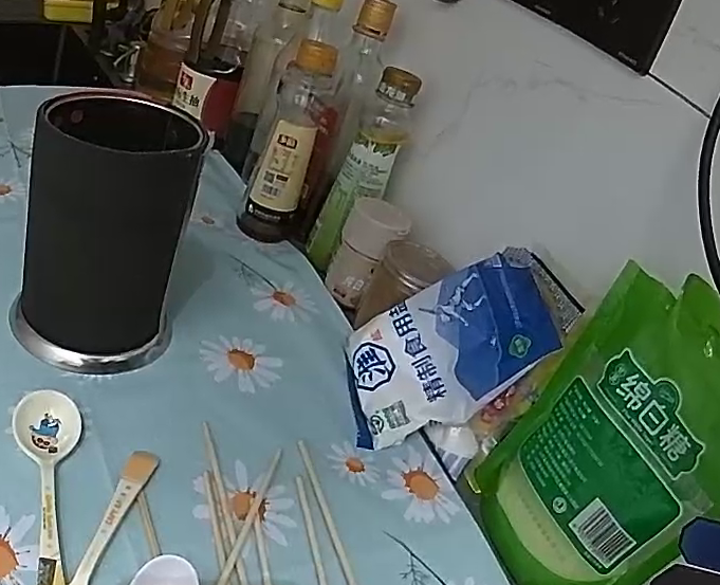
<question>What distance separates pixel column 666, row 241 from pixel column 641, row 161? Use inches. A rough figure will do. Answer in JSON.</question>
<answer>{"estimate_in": 2}</answer>
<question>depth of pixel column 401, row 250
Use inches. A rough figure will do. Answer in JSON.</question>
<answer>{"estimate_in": 21}</answer>
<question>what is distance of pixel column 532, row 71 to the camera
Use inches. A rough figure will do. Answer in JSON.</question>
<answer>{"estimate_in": 19}</answer>
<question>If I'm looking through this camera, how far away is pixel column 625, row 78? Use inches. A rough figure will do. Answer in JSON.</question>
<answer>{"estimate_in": 17}</answer>
